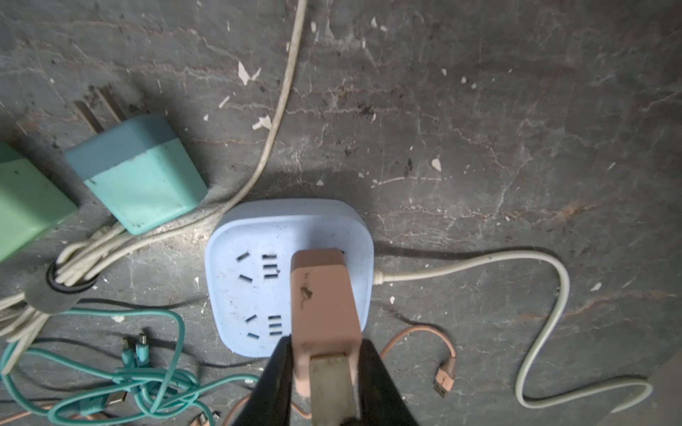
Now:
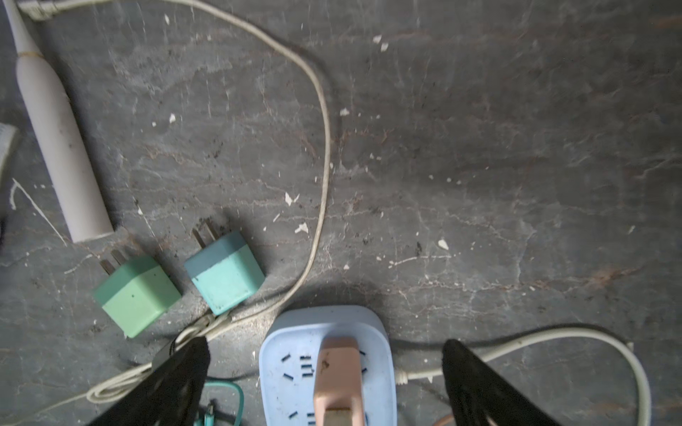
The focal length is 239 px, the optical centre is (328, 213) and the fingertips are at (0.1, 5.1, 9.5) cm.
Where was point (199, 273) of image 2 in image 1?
[96, 173]
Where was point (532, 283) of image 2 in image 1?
[509, 214]
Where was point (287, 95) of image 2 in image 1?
out of view
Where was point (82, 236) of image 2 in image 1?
out of view
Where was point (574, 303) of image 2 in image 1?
[537, 234]
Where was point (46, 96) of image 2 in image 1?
out of view
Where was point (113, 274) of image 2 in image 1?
out of view
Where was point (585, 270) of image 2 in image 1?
[558, 203]
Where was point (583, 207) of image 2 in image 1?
[583, 136]
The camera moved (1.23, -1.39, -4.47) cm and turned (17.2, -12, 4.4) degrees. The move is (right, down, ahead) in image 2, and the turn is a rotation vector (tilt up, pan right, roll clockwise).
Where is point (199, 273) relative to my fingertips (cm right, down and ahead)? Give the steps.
Match in image 1: (96, 173)
Lens distortion: small
Without the rotation = (96, 173) rotated by (-17.2, 12, -4.4) degrees = (177, 260)
Disparity in x = 177 − 199 = -22 px
Pixels from centre = 177 − 328 = -151 px
Depth = (focal length × move right − pixels from centre × move ahead) / disparity = (239 × 1.23 − (-151) × (-4.47)) / (-22) = (293.97 − 674.97) / (-22) = -381 / (-22) = 17.3 cm
Right of the camera ≈ -9.3 cm
Down from the camera ≈ 4.0 cm
From the fingertips = (right, down, depth) − fingertips = (-9.3, 4.0, 17.3) − (0.1, 5.1, 9.5) = (-9.4, -1.1, 7.8) cm
Between the fingers? no
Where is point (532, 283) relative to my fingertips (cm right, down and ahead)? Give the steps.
Match in image 1: (509, 214)
Lens distortion: small
Without the rotation = (509, 214) rotated by (-17.2, 12, -4.4) degrees = (618, 277)
Disparity in x = 618 − 532 = 86 px
Pixels from centre = 618 − 328 = 290 px
Depth = (focal length × move right − pixels from centre × move ahead) / disparity = (239 × 1.23 − 290 × (-4.47)) / 86 = (293.97 − (-1296.3)) / 86 = 1590.27 / 86 = 18.5 cm
Right of the camera ≈ 15.9 cm
Down from the camera ≈ 5.1 cm
From the fingertips = (right, down, depth) − fingertips = (15.9, 5.1, 18.5) − (0.1, 5.1, 9.5) = (15.8, 0.0, 9.0) cm
Between the fingers? no
